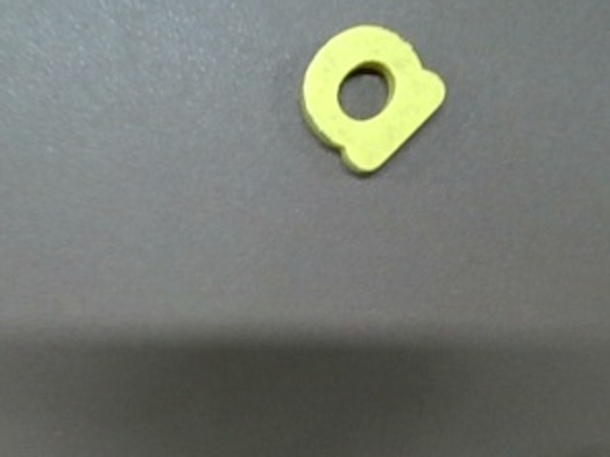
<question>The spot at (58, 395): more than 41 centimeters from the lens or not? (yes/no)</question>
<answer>No</answer>
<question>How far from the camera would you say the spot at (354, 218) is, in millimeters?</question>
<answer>174 millimeters</answer>
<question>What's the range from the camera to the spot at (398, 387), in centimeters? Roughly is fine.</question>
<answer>18 centimeters</answer>
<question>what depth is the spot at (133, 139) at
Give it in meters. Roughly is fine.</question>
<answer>0.17 meters</answer>
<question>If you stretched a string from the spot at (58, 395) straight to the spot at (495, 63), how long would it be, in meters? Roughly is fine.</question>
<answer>0.12 meters</answer>
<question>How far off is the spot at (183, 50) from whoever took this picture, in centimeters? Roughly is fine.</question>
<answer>17 centimeters</answer>
